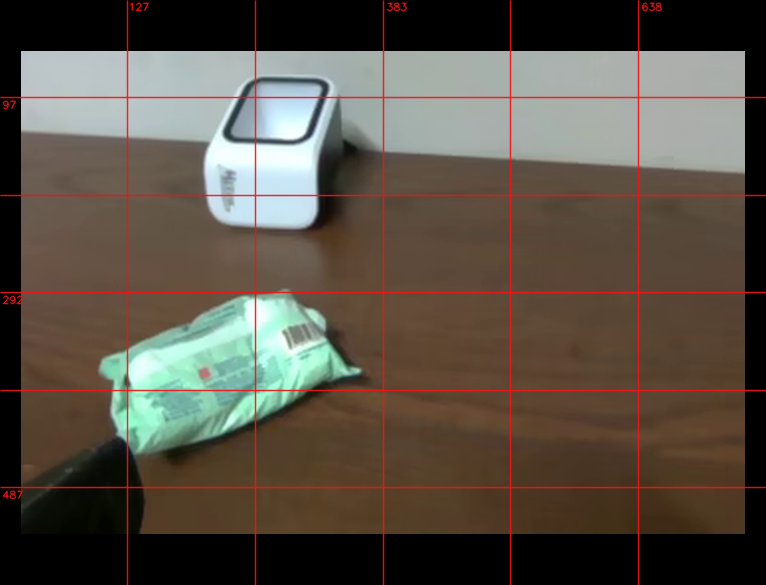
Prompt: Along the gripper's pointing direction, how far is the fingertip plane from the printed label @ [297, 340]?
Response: 21.1 cm

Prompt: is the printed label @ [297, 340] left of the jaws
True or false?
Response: True

